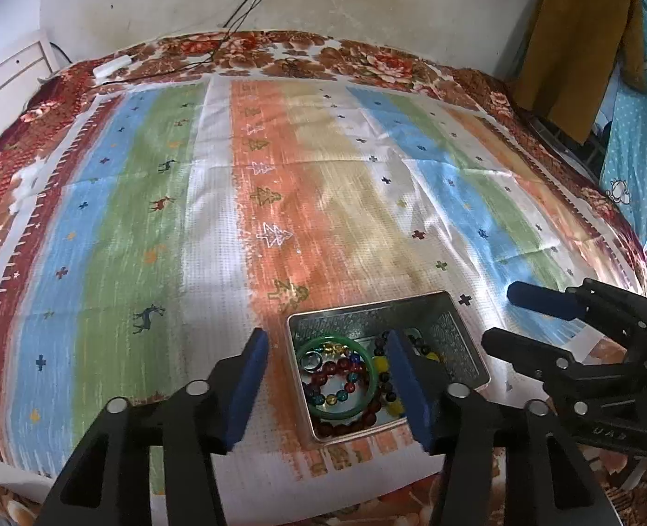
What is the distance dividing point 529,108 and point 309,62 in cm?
95.7

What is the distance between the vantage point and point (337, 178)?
0.414 metres

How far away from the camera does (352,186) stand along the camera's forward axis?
0.411 metres

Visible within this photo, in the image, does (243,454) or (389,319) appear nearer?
(243,454)

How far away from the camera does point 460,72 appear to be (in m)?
0.945

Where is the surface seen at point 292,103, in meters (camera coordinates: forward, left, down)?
(0.565, 0.070, -0.357)

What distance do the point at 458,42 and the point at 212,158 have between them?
1.250 metres

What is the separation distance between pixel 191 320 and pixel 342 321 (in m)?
0.137

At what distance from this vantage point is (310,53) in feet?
2.606

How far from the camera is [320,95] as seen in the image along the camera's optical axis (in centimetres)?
62.1

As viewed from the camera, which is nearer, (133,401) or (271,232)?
(133,401)

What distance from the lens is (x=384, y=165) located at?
462mm

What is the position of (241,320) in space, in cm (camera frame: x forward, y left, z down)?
(25.2, 7.6, 5.3)

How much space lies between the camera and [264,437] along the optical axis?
0.625 feet

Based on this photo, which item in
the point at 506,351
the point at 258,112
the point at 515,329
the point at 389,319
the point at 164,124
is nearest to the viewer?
the point at 506,351

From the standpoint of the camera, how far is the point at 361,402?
0.690ft

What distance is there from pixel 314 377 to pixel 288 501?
110mm
